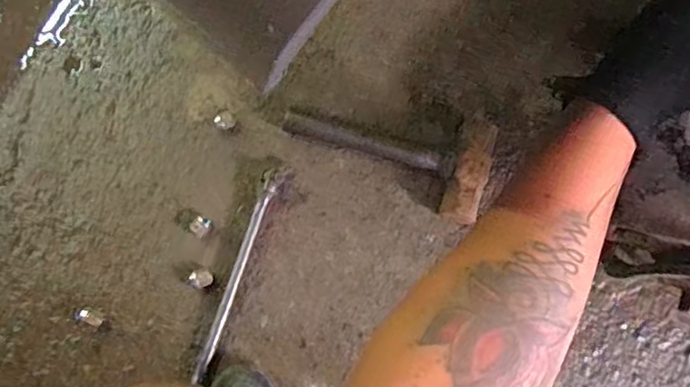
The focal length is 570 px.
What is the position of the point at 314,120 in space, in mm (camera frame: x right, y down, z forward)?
(-40, -94, 733)

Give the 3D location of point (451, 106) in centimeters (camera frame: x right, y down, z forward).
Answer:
(14.0, -11.5, 75.7)

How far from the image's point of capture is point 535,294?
0.29 meters

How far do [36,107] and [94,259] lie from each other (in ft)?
0.71

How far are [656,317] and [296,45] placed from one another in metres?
0.57

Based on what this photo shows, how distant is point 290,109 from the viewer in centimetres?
73.1

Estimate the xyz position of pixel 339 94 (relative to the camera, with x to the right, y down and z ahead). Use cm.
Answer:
(-0.8, -13.0, 74.7)

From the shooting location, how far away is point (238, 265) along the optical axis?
68.4 cm

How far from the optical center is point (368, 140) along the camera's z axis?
29.05 inches

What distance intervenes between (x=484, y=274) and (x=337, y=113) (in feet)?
1.55

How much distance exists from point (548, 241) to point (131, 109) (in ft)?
1.93

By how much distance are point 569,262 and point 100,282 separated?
0.56 meters

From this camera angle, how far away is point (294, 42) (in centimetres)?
75.0

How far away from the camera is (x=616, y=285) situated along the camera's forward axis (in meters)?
0.73

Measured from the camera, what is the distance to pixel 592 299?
728mm

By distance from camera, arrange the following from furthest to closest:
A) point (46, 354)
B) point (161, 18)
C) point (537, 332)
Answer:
point (161, 18)
point (46, 354)
point (537, 332)

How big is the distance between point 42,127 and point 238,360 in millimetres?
387

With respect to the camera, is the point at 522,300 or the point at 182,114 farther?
the point at 182,114

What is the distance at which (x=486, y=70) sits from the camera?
77.9cm

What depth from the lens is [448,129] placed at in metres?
0.75

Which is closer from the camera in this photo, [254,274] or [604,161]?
[604,161]

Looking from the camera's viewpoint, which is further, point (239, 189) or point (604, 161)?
point (239, 189)

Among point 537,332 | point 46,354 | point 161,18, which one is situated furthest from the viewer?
point 161,18
